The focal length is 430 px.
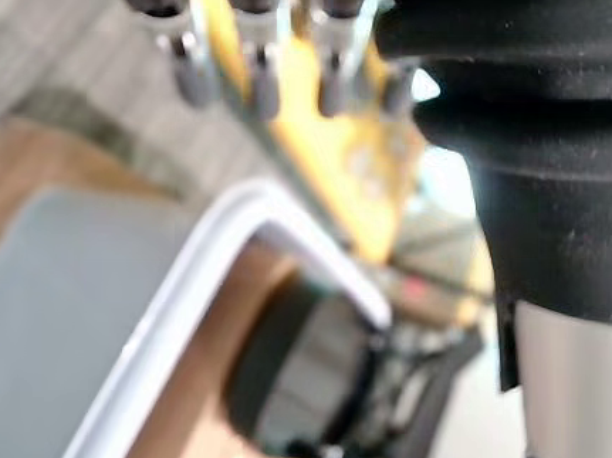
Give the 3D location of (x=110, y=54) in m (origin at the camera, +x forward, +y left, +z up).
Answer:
(0.626, 0.298, 0.268)

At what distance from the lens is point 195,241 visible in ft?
0.946

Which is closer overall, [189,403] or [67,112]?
[189,403]

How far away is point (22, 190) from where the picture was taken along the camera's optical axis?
1.508ft

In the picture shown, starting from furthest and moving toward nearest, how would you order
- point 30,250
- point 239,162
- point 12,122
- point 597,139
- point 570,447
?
1. point 239,162
2. point 12,122
3. point 30,250
4. point 570,447
5. point 597,139

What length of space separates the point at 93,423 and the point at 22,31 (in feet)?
1.694

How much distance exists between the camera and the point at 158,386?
0.885 ft

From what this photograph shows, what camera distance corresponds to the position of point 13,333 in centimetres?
35.1

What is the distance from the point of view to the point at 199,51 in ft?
0.375

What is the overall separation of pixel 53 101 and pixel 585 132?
0.675 m

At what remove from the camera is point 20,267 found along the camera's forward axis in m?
0.394

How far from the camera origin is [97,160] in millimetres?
501

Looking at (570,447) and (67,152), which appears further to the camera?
(67,152)

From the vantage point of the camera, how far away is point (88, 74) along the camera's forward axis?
610mm

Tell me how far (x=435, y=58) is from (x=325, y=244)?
331 millimetres

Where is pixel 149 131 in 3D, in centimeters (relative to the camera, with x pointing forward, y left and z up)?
(72.1, 26.9, 17.1)

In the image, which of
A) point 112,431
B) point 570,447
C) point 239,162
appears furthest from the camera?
point 239,162

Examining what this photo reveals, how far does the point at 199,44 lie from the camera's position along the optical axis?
0.112 meters

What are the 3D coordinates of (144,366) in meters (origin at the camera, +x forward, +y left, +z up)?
(0.268, 0.100, -0.086)

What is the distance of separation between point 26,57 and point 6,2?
0.067 metres

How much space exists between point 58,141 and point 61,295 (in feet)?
0.777

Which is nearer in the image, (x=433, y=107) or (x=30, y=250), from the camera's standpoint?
(x=433, y=107)

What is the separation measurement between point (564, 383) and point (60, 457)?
0.292 m
